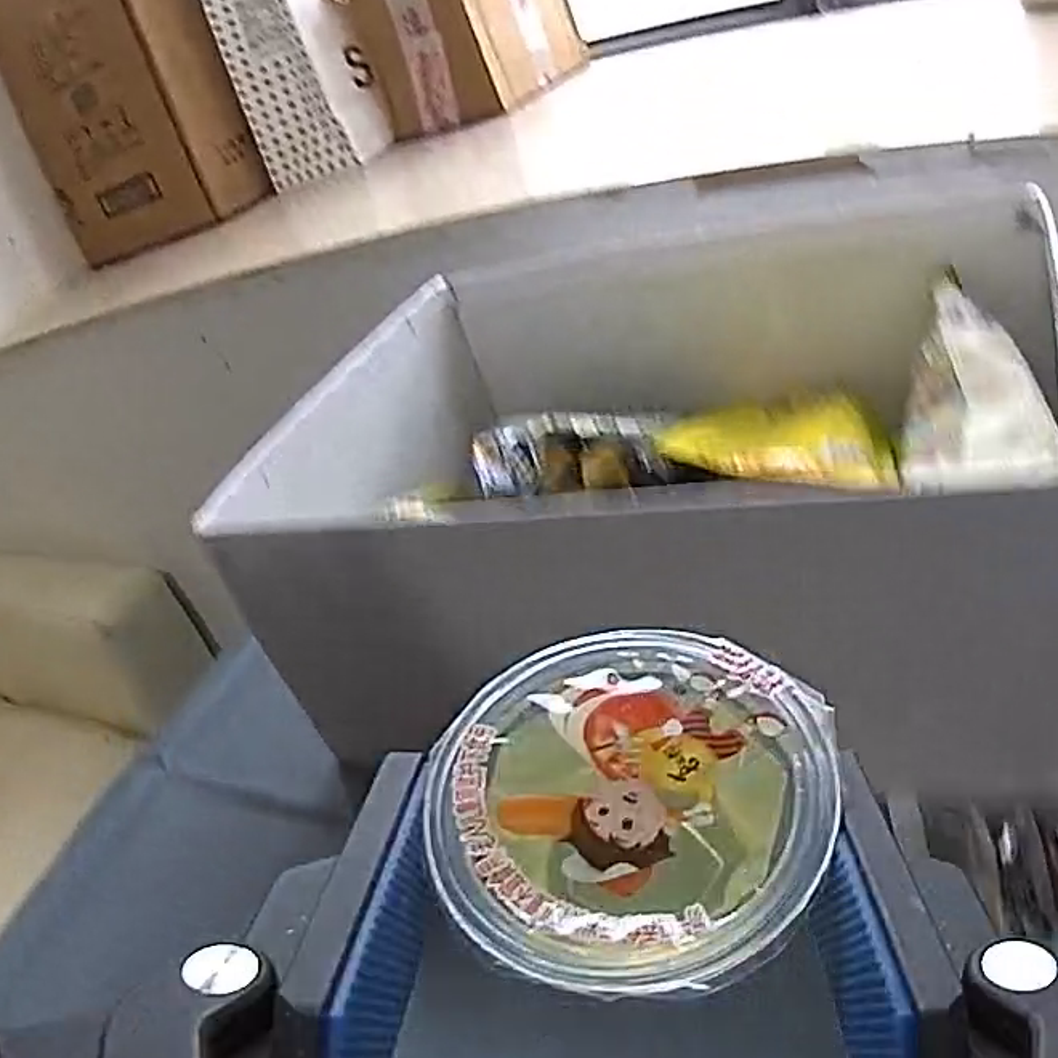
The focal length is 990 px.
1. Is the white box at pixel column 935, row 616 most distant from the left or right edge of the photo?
left
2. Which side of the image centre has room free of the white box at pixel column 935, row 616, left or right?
left
